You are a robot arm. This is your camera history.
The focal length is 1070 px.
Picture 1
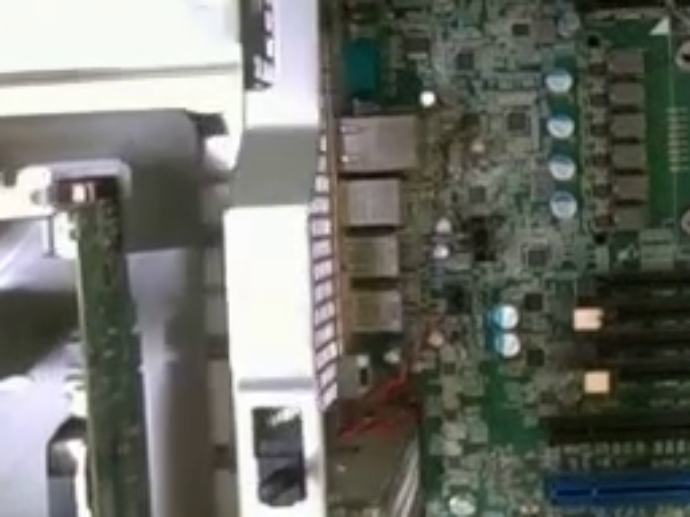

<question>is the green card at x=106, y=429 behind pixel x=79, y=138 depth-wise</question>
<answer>no</answer>
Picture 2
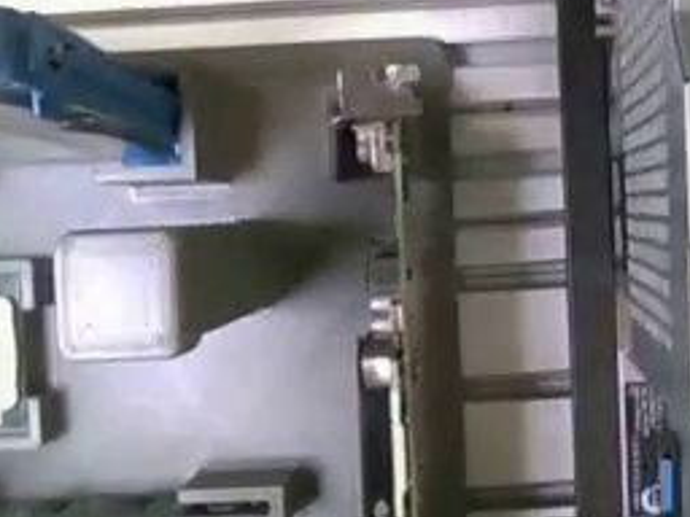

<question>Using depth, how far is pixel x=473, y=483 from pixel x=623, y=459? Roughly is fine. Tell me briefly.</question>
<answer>Estimated: 0.06 m.</answer>
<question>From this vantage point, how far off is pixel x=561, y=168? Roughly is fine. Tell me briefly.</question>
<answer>Close to 0.37 m.</answer>
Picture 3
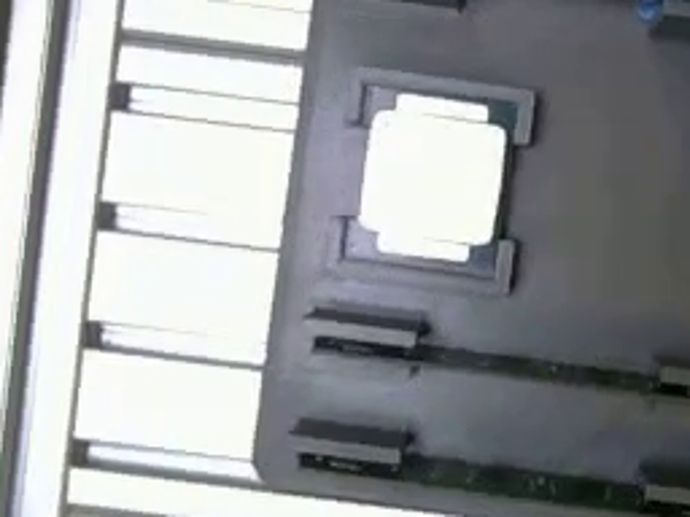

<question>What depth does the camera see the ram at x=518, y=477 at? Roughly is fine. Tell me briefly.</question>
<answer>Estimated at 0.34 m.</answer>
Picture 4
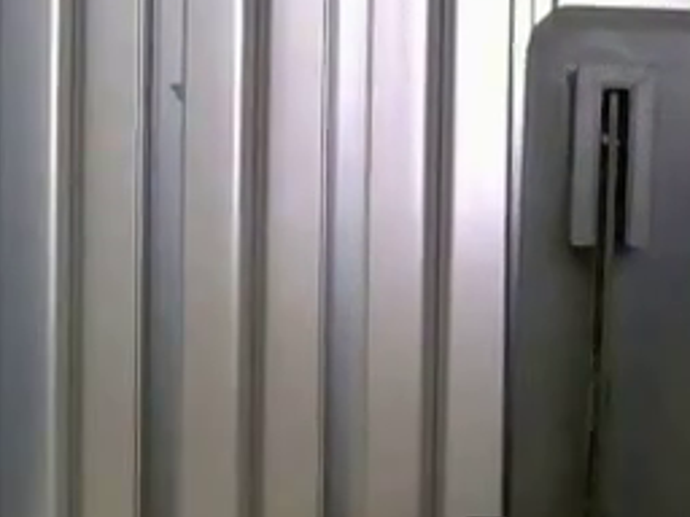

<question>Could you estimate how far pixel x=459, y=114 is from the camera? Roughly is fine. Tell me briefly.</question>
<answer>0.23 m from the camera.</answer>
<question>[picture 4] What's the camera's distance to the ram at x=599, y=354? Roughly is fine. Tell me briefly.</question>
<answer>About 0.22 m.</answer>
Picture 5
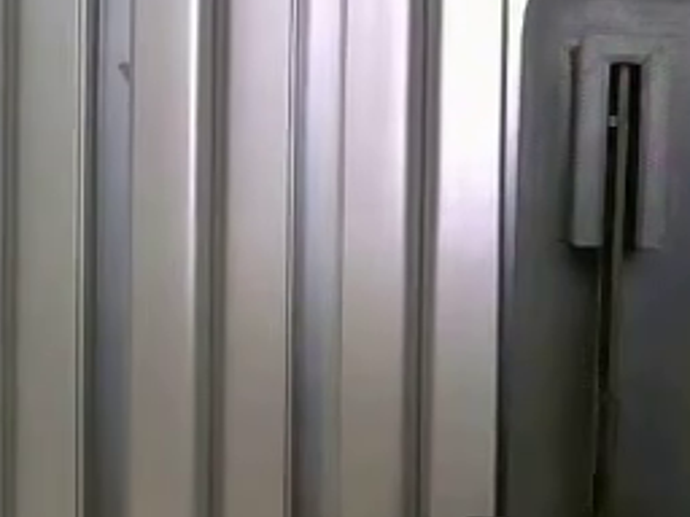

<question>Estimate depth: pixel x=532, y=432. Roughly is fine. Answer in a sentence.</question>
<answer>That's 0.19 m.</answer>
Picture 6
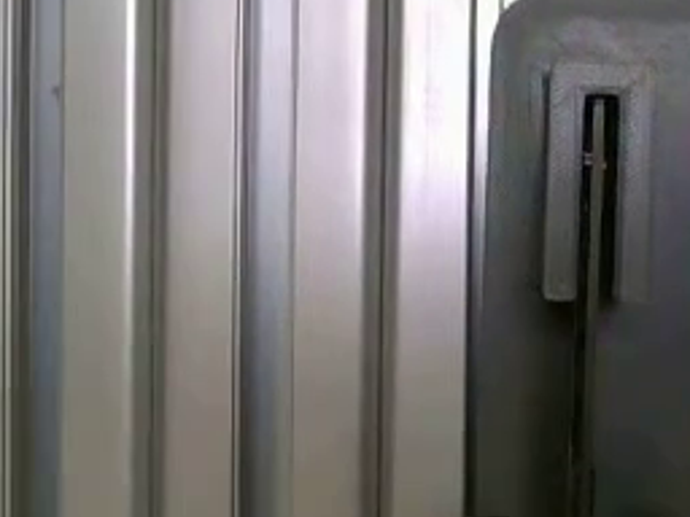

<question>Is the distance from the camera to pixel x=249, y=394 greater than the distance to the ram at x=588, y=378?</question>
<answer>yes</answer>
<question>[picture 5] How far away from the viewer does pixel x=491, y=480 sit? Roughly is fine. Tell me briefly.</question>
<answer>Somewhere near 0.20 m.</answer>
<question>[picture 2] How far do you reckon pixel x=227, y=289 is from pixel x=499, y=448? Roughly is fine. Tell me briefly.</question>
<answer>Roughly 0.13 m.</answer>
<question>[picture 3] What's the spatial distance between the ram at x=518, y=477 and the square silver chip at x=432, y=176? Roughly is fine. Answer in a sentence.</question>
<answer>It comes to 0.10 m.</answer>
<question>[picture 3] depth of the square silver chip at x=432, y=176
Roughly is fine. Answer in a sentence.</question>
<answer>The square silver chip at x=432, y=176 sits about 0.33 m away.</answer>
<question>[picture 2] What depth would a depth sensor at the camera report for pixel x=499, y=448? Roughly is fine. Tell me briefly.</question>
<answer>Close to 0.38 m.</answer>
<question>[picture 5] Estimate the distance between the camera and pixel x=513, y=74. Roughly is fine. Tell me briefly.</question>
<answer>Somewhere near 0.20 m.</answer>
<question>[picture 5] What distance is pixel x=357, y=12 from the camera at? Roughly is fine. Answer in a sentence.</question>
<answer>I'd estimate 0.20 m.</answer>
